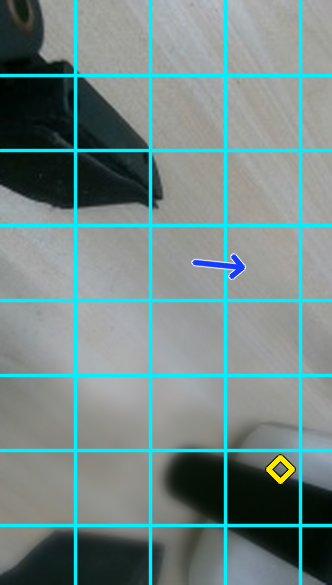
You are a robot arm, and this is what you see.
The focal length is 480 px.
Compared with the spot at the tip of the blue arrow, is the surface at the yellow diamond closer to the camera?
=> yes
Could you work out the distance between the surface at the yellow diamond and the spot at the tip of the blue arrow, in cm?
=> approximately 7.4 cm
